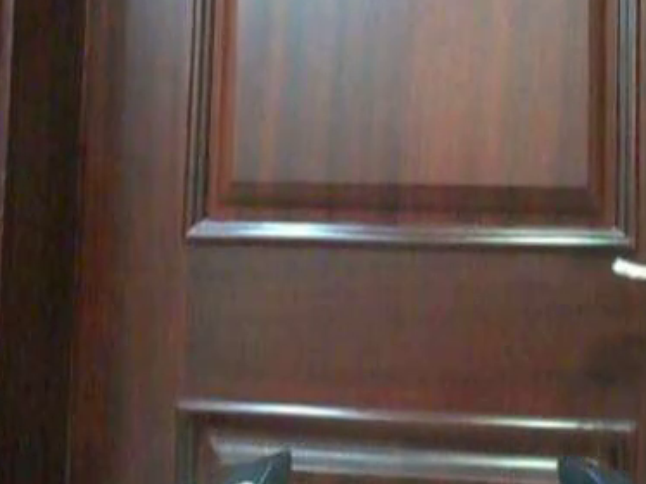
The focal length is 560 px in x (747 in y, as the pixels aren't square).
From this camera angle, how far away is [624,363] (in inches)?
19.22

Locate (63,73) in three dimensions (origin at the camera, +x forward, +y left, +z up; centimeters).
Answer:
(59.0, 24.8, 12.1)

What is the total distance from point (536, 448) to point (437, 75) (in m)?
0.288

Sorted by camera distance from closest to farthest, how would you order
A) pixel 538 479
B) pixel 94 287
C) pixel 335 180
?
1. pixel 538 479
2. pixel 335 180
3. pixel 94 287

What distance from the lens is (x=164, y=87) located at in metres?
0.611

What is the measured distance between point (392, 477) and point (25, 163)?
1.313ft

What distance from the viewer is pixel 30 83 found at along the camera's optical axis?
21.63 inches

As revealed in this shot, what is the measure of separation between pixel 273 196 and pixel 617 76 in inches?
13.67

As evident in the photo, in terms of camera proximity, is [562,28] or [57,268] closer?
[562,28]

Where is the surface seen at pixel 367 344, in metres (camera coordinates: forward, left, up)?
(0.545, -0.045, -0.075)

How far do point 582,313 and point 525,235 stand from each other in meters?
0.077

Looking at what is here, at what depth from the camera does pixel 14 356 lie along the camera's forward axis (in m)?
0.535

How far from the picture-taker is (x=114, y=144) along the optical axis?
2.028ft

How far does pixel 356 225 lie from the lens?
1.829ft

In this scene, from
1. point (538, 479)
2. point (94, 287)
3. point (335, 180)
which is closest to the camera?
point (538, 479)

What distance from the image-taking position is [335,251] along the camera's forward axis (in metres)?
0.559

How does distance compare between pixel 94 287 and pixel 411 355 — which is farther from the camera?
pixel 94 287

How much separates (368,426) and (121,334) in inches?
10.34

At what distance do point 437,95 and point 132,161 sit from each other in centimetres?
31.7

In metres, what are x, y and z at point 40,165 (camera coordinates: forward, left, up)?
(0.564, 0.258, 0.052)

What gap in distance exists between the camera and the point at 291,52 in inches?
23.16

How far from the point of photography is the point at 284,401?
0.559m
